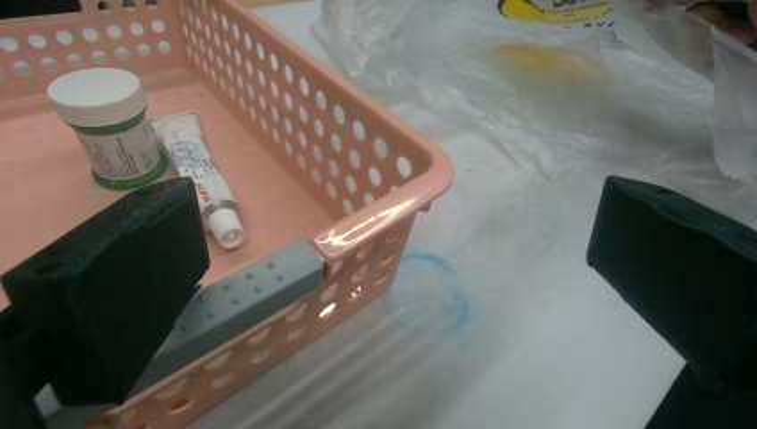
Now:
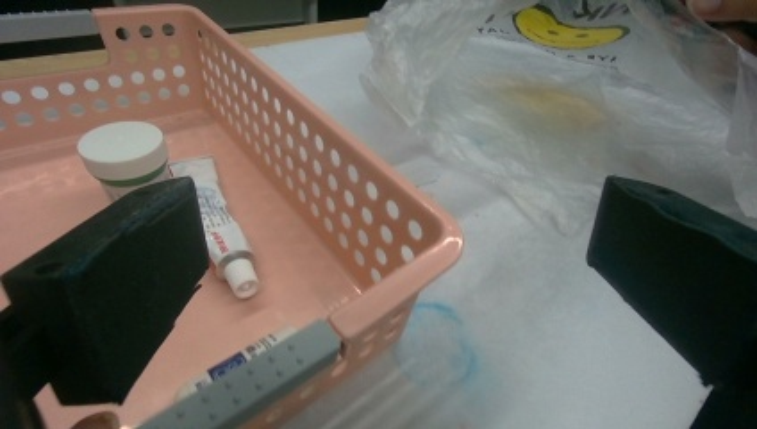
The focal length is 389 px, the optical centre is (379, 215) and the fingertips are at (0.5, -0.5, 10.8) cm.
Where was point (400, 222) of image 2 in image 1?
[389, 160]
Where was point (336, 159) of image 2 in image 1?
[322, 102]
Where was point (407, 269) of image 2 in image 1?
[394, 196]
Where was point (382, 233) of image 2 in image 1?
[371, 175]
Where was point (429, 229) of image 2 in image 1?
[417, 163]
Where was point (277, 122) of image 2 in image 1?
[261, 70]
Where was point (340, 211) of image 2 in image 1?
[327, 158]
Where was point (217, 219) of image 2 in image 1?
[200, 171]
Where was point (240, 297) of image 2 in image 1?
[225, 247]
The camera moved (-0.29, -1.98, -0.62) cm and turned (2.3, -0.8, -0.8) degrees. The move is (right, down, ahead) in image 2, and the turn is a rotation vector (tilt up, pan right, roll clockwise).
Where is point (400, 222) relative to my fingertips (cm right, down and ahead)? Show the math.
Match in image 1: (389, 160)
Lens distortion: small
Without the rotation = (389, 160) rotated by (-2.3, 0.8, 0.8) degrees = (395, 176)
Disparity in y = 176 - 222 = -46 px
Pixels from centre = 176 - 215 = -39 px
Depth = (focal length * move down - pixels from centre * move ahead) / disparity = (389 * (-1.98) - (-39) * (-0.62)) / (-46) = (-770.22 - 24.18) / (-46) = -794.4 / (-46) = 17.3 cm
Right of the camera = (x - centre x) * depth / focal length = (400 - 379) * 17.3 / 389 = 0.9 cm
Down from the camera = (y - centre y) * depth / focal length = (222 - 215) * 17.3 / 389 = 0.3 cm
Offset = (right, down, depth) - fingertips = (0.9, 0.3, 17.3) - (0.5, -0.5, 10.8) = (0.4, 0.8, 6.5) cm
Between the fingers? no
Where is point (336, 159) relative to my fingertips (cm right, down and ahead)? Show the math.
Match in image 1: (322, 102)
Lens distortion: small
Without the rotation = (322, 102) rotated by (-2.3, 0.8, 0.8) degrees = (330, 118)
Disparity in y = 118 - 159 = -41 px
Pixels from centre = 118 - 215 = -97 px
Depth = (focal length * move down - pixels from centre * move ahead) / disparity = (389 * (-1.98) - (-97) * (-0.62)) / (-41) = (-770.22 - 60.14) / (-41) = -830.36 / (-41) = 20.3 cm
Right of the camera = (x - centre x) * depth / focal length = (336 - 379) * 20.3 / 389 = -2.2 cm
Down from the camera = (y - centre y) * depth / focal length = (159 - 215) * 20.3 / 389 = -2.9 cm
Offset = (right, down, depth) - fingertips = (-2.2, -2.9, 20.3) - (0.5, -0.5, 10.8) = (-2.7, -2.4, 9.5) cm
Between the fingers? no
